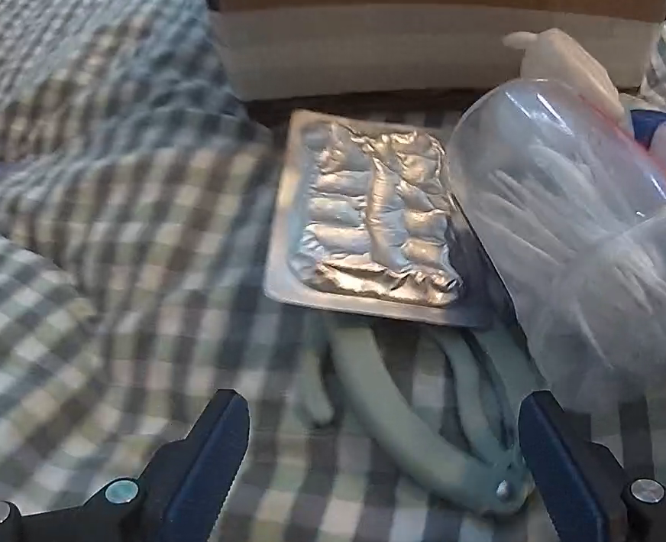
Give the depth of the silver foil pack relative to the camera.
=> approximately 144 mm
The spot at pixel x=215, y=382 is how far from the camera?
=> approximately 149 mm
